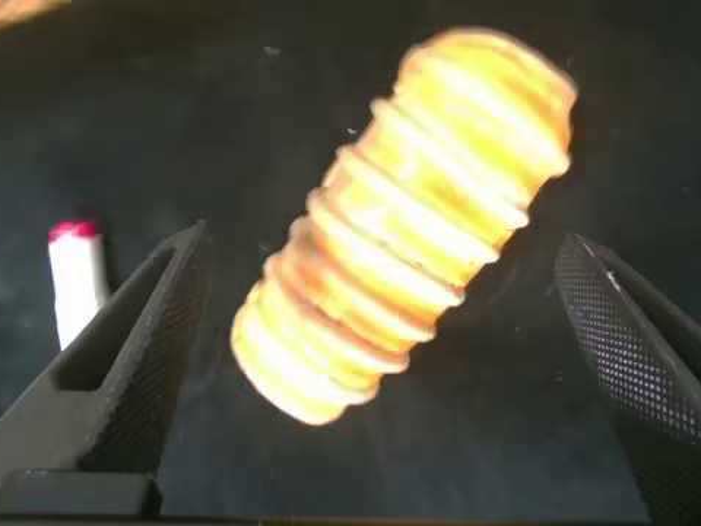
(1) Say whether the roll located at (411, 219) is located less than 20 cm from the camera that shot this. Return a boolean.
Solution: True
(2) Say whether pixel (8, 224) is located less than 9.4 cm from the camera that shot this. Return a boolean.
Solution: False
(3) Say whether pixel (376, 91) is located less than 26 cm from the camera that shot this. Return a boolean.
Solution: True
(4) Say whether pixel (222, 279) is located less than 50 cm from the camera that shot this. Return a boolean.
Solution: True
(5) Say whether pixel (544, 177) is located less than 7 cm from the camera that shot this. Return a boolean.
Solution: False
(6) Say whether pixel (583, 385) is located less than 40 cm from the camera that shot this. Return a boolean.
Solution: True
